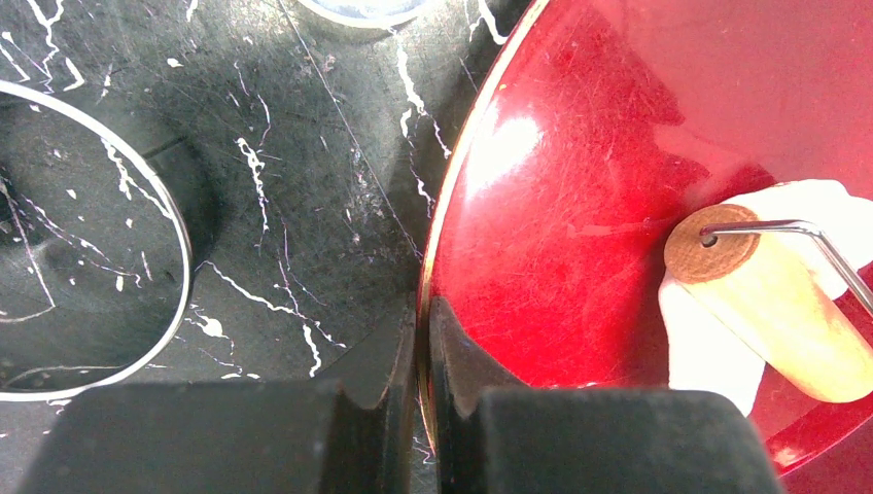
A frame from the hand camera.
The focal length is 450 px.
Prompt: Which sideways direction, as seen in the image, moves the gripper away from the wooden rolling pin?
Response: left

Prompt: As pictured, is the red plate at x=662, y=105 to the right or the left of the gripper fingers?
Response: right

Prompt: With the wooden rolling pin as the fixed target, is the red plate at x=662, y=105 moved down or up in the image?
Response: down

